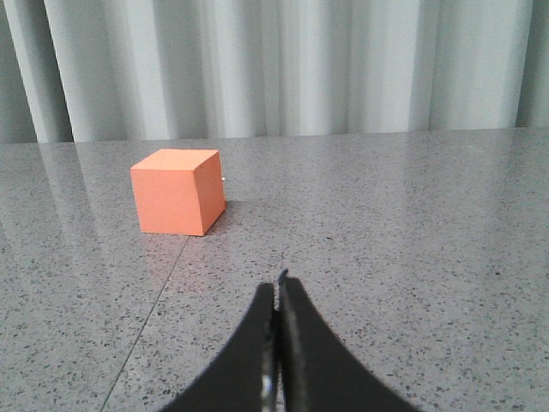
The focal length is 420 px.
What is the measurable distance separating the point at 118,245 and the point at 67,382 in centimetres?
15.3

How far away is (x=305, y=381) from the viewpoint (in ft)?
0.23

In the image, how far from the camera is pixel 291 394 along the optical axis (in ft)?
0.28

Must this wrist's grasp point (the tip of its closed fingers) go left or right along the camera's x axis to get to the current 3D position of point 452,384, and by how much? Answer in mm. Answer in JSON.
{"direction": "right", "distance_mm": 87}

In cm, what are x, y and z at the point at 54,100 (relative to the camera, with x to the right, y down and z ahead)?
(-36.1, -15.8, 70.9)

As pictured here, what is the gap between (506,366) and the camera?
223 millimetres

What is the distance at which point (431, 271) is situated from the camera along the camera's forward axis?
12.06 inches

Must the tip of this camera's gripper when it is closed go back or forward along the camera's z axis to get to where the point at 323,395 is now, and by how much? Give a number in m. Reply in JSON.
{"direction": "back", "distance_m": 0.052}

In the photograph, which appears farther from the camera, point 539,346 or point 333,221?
point 333,221

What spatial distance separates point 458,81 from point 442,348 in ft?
1.81

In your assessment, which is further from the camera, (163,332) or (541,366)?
(163,332)

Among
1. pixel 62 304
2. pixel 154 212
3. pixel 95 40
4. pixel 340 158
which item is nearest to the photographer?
pixel 62 304

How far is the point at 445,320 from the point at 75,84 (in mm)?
649

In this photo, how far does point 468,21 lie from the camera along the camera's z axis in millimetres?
637

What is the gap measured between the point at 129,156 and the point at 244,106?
0.20 meters

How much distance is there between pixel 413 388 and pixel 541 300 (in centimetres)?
12.1

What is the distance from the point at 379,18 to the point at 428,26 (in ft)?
0.24

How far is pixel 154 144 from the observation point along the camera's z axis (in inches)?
26.82

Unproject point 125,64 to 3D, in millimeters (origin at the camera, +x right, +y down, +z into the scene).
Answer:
(-234, -210, 682)

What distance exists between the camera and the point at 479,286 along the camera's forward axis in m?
0.29

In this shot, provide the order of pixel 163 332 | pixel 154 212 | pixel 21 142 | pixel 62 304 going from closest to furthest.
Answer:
pixel 163 332
pixel 62 304
pixel 154 212
pixel 21 142

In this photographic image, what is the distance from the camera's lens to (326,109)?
68.3 cm

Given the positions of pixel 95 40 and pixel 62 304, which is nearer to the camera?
pixel 62 304

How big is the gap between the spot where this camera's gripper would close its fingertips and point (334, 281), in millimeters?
189

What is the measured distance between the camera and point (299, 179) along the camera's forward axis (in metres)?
0.50

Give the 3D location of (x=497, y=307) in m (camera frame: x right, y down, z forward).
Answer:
(0.141, 0.070, 0.267)

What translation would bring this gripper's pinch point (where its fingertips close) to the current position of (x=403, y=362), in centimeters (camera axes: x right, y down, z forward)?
(6.8, 5.7, 11.1)
